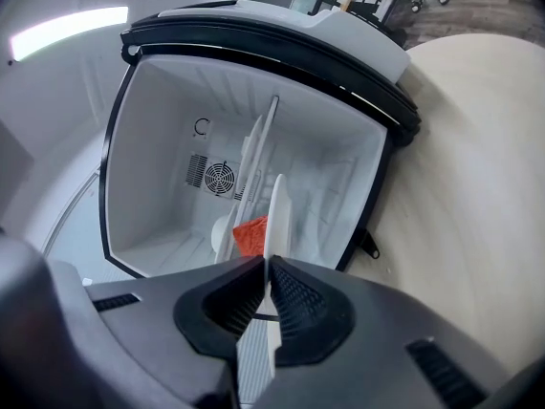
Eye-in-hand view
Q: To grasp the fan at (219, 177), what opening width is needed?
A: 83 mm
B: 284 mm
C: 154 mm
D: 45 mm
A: A
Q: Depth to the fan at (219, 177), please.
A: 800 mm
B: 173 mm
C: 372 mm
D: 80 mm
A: C
